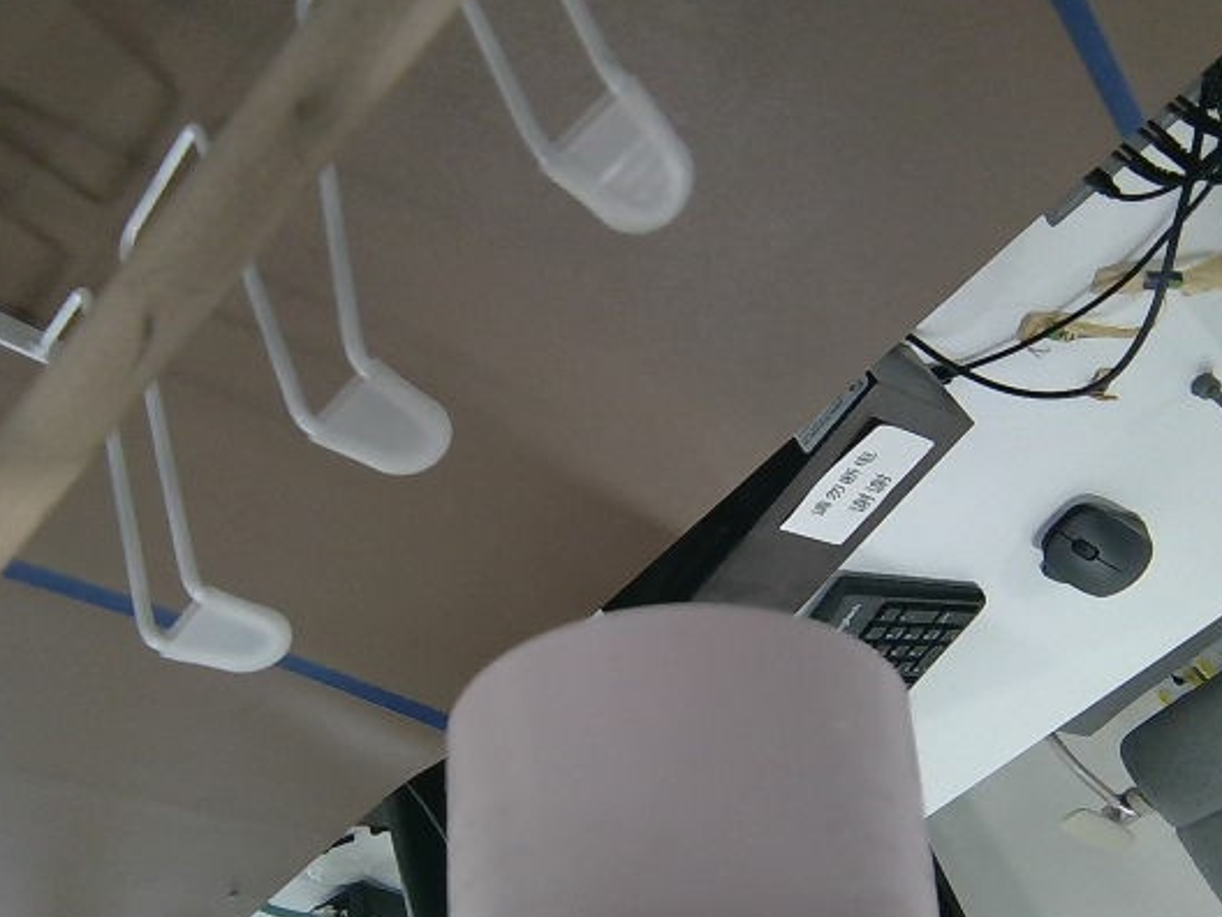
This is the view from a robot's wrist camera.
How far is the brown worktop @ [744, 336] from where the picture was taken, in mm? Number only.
427
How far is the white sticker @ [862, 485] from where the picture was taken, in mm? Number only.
573
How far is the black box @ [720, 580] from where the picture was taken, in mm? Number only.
593
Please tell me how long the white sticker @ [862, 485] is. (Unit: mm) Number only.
78
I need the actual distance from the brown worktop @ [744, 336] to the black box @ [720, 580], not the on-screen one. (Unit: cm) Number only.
19.6
